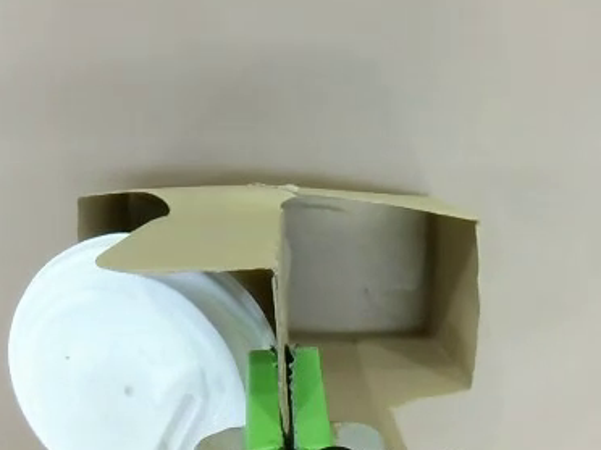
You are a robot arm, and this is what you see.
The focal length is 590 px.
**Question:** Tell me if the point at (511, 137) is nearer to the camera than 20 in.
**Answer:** Yes.

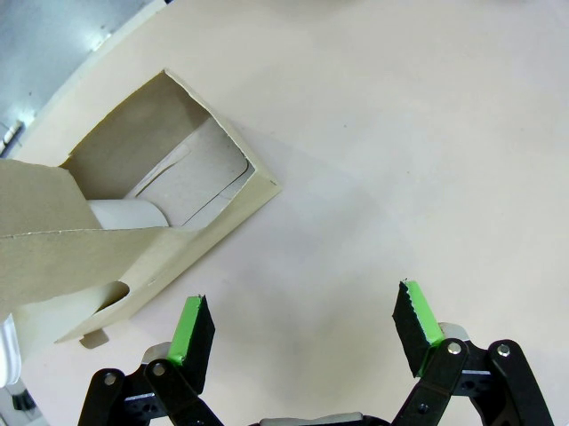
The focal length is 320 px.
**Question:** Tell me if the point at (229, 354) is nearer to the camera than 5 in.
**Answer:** No.

